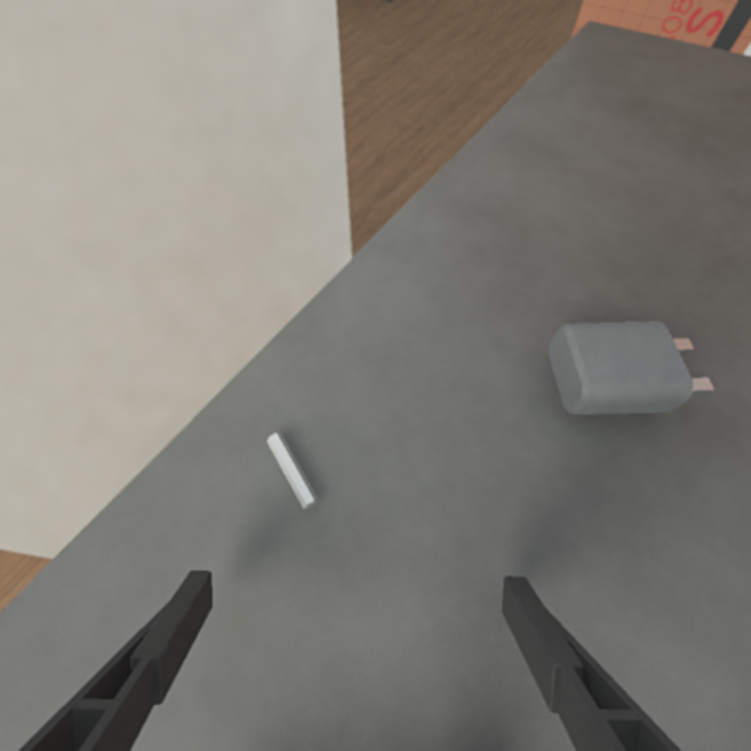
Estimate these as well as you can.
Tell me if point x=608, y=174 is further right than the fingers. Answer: yes
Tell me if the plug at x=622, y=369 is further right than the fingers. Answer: yes
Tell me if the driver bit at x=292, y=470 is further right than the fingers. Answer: no
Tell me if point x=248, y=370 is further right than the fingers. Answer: no
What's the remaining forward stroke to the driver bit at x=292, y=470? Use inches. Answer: 1.4 in
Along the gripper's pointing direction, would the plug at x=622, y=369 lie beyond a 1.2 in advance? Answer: yes
